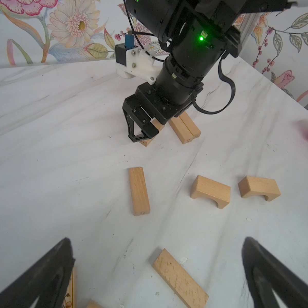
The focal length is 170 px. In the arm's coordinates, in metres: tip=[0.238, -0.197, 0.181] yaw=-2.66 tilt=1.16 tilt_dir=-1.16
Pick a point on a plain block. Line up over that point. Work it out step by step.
Plain block: pixel (180, 277)
Where the gripper would land: (134, 279)
Gap right in the image ≈ 0.059 m
Gap up in the image ≈ 0.001 m
Image right, in the arm's axes = (cos(yaw), sin(yaw)) = (cos(-2.66), sin(-2.66)) = (-0.886, -0.463)
Image up, in the arm's axes = (-sin(yaw), cos(yaw)) = (0.463, -0.886)
Move = gap right × image right + gap up × image up = 0.059 × (-0.886, -0.463) + 0.001 × (0.463, -0.886) = (-0.052, -0.028) m
Target = tip + move = (0.238, -0.197) + (-0.052, -0.028) = (0.186, -0.225) m
Length of the move = √((-0.052)² + (-0.028)²) = 0.059 m
Lined up to begin with (within 0.02 m)? 0.059 ≥ 0.02, so no
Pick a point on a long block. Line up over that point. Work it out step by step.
Long block: pixel (139, 190)
Where the gripper would land: (134, 279)
Gap right in the image ≈ -0.001 m
Gap up in the image ≈ 0.111 m
Image right, in the arm's axes = (cos(yaw), sin(yaw)) = (cos(-2.66), sin(-2.66)) = (-0.886, -0.463)
Image up, in the arm's axes = (-sin(yaw), cos(yaw)) = (0.463, -0.886)
Move = gap right × image right + gap up × image up = -0.001 × (-0.886, -0.463) + 0.111 × (0.463, -0.886) = (0.052, -0.098) m
Target = tip + move = (0.238, -0.197) + (0.052, -0.098) = (0.290, -0.295) m
Length of the move = √(0.052² + (-0.098)²) = 0.111 m
Lined up to begin with (within 0.02 m)? 0.111 ≥ 0.02, so no
